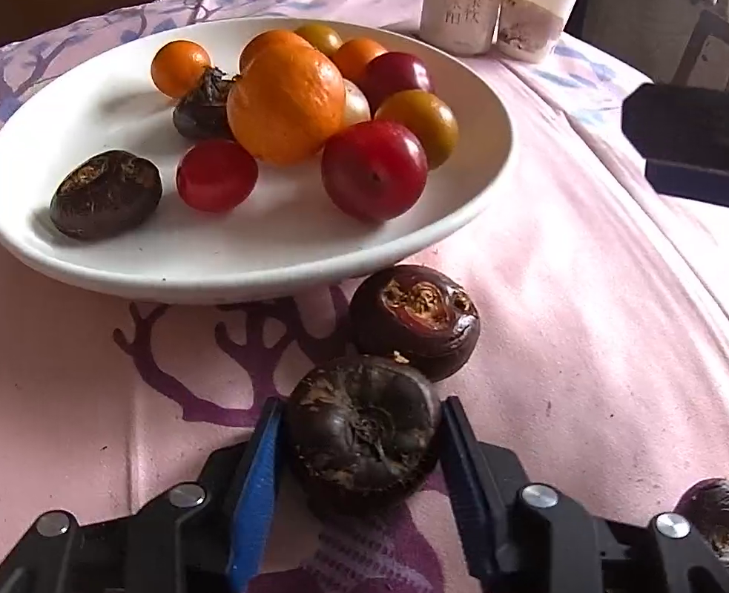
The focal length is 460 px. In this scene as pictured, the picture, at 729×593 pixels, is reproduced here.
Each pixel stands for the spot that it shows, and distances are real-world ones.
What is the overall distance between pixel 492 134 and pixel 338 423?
152 mm

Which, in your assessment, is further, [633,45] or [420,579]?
[633,45]

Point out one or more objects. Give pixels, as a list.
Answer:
- white plate [250,269]

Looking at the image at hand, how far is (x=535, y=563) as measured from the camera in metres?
0.065

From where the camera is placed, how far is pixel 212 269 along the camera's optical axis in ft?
0.496

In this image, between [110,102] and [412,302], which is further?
[110,102]

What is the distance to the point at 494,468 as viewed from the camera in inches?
3.51

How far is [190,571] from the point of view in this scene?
0.063m

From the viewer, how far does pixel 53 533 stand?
2.36 inches

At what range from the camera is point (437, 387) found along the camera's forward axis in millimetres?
143

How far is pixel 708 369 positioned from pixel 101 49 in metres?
0.479

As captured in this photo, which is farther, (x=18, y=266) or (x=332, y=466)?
(x=18, y=266)

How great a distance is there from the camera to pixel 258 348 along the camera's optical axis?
0.145m

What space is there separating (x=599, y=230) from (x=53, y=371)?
0.795 feet

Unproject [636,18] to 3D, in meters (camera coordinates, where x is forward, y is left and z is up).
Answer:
(1.076, -0.880, 0.899)

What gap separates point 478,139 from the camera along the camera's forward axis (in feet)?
0.664

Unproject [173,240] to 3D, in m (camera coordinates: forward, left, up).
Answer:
(0.162, 0.073, 0.021)

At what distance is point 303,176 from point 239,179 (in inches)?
1.43
